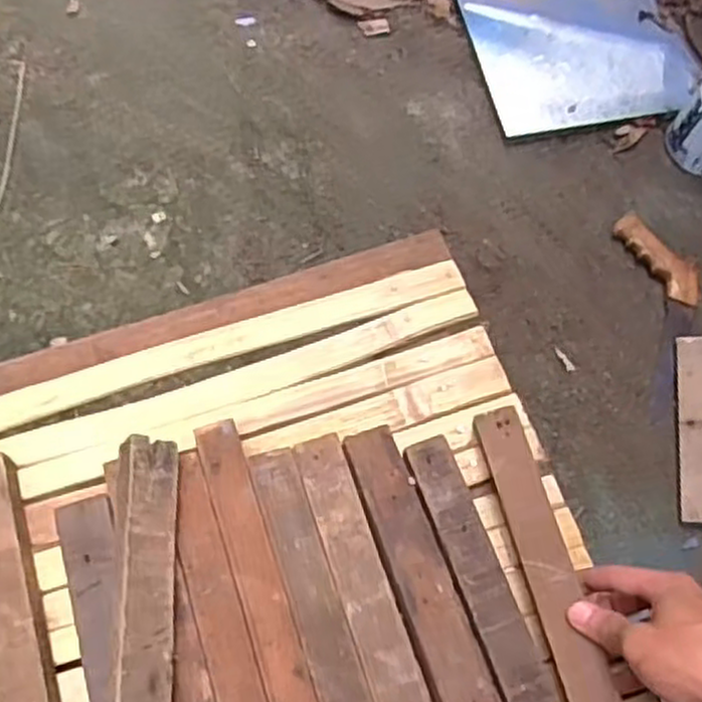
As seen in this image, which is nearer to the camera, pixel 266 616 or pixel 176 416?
pixel 266 616

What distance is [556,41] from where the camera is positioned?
1.239m

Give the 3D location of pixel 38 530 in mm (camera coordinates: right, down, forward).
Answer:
(-213, 124, 539)

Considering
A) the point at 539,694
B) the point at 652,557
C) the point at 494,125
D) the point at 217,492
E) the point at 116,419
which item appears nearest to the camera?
the point at 539,694

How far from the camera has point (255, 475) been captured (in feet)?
1.707

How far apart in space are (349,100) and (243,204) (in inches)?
9.65

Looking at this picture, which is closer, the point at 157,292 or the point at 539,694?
the point at 539,694

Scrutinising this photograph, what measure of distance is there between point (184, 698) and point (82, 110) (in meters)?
1.010

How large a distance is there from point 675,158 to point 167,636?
1.006 meters

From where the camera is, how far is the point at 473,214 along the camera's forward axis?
1.125 metres

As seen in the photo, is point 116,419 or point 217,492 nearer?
point 217,492

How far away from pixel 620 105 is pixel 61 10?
0.886m

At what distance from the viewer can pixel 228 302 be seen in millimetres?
627

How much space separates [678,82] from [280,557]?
3.347 ft

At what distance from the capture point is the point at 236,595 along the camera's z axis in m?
0.487

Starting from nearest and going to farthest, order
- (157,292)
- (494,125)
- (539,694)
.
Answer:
(539,694) → (157,292) → (494,125)

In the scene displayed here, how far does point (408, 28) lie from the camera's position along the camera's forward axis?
4.211 feet

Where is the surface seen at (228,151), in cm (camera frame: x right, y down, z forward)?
(-17.6, -28.7, 119.2)

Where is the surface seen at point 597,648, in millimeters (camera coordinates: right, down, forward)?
(149, 179, 448)

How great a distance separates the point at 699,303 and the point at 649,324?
0.229 feet

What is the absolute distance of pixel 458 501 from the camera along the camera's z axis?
506mm

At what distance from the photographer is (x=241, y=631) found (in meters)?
0.476

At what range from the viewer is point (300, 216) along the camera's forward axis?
3.724 ft
